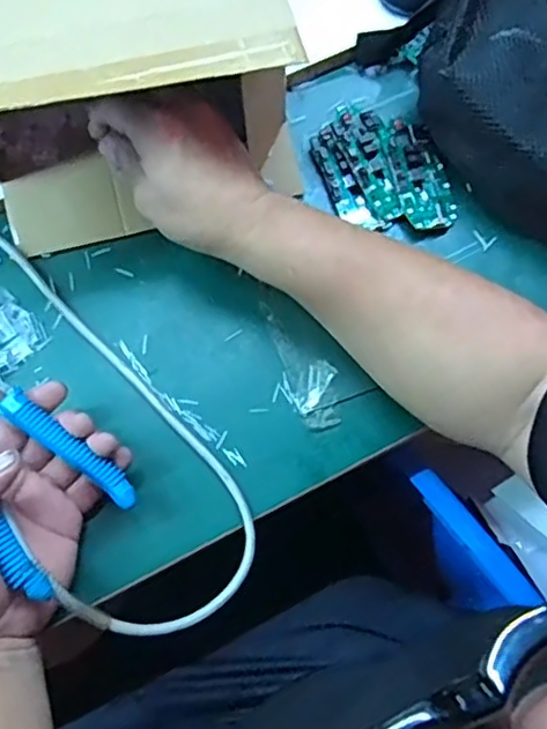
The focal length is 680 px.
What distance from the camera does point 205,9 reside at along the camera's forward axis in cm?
41.9

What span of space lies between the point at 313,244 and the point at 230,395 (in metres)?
0.130

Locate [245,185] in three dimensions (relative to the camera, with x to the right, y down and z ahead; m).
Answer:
(-0.017, -0.114, 0.432)

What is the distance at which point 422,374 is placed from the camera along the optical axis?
0.433 m

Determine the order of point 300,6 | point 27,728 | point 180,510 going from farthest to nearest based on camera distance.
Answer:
point 300,6, point 180,510, point 27,728

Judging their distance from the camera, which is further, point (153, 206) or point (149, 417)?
point (149, 417)

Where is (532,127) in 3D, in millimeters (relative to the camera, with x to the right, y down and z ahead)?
(181, -166, 471)

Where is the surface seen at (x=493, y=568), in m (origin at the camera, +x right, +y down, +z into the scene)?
(0.165, 0.153, 0.508)

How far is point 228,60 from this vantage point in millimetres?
387

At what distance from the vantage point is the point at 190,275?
0.512 meters

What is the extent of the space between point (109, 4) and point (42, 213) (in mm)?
161

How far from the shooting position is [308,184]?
530mm

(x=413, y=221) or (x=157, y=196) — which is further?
(x=413, y=221)

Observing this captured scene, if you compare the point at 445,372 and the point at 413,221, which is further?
the point at 413,221

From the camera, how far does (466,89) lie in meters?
0.468

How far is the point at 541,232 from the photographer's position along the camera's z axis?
1.634ft

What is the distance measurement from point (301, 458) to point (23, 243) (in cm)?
26.4

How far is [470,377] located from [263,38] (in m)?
0.237

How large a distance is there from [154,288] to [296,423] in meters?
0.148

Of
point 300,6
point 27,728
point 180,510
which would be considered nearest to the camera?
point 27,728

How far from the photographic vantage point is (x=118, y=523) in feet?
1.513

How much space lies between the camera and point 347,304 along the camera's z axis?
1.417 ft
